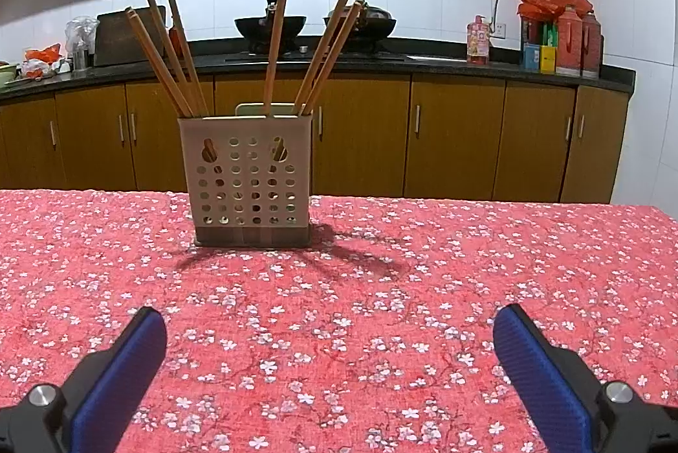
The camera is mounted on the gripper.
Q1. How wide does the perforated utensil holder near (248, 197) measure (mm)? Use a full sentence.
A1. Side to side, the width of the perforated utensil holder near (248, 197) is about 129 millimetres.

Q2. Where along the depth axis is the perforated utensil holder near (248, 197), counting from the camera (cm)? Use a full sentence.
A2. The range from the camera to the perforated utensil holder near (248, 197) is 40.6 centimetres.

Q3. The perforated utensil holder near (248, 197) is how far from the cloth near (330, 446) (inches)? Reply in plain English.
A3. Straight-line distance, the cloth near (330, 446) to the perforated utensil holder near (248, 197): 10.4 inches.

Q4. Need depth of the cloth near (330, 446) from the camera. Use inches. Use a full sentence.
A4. The distance between the lens and the cloth near (330, 446) is 8.1 inches.

